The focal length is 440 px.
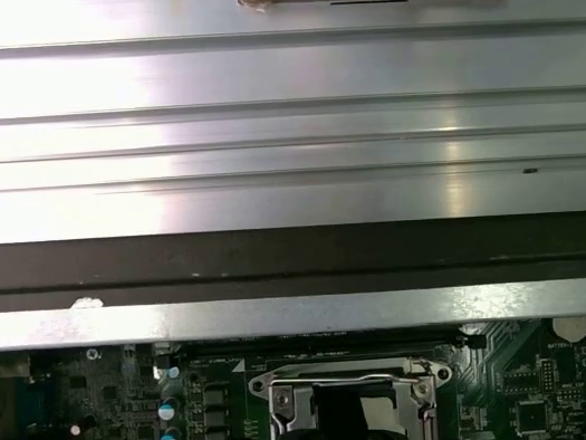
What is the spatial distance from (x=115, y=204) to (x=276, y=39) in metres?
0.132

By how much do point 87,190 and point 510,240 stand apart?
243mm

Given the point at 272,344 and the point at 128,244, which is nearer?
the point at 128,244

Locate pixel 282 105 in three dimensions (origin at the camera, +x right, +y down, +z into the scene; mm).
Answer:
(-6, -65, 256)

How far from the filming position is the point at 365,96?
0.255 metres

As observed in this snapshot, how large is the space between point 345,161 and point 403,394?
131 mm

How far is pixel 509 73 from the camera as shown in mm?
253

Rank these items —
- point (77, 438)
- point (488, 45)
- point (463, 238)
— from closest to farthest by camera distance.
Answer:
point (463, 238) → point (77, 438) → point (488, 45)

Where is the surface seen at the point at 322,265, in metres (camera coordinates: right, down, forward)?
(0.005, 0.008, 0.075)

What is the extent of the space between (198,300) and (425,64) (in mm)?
225

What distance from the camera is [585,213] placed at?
75mm

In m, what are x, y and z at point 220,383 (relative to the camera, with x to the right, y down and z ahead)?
(-0.036, 0.082, 0.221)

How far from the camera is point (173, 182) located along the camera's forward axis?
26.1cm

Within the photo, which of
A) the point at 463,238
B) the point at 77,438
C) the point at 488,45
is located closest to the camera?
the point at 463,238

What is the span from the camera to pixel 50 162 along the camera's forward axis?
0.840ft

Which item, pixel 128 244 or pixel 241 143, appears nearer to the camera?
pixel 128 244

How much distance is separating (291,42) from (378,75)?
2.08 inches

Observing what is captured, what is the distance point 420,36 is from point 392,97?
0.038 metres

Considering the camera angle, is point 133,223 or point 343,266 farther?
point 133,223

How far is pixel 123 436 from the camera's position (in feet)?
0.726

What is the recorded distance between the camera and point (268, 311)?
76 mm

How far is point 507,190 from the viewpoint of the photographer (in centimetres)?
26.0

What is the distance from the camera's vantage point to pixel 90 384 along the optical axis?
22.3cm
